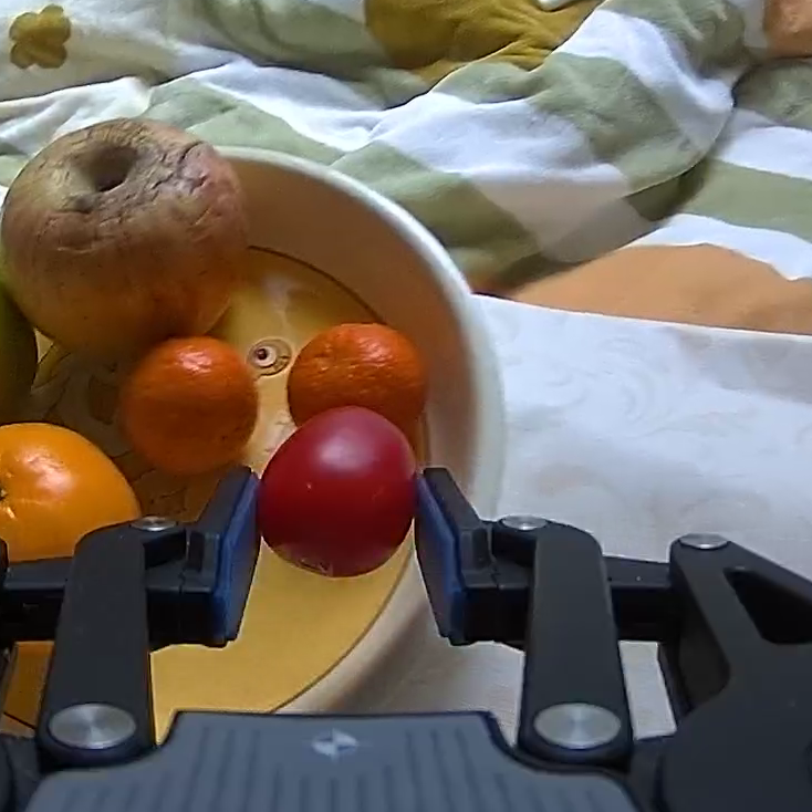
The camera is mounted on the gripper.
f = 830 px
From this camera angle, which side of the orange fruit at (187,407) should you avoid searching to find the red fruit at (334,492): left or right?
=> left
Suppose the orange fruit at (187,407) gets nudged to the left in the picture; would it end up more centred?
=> no
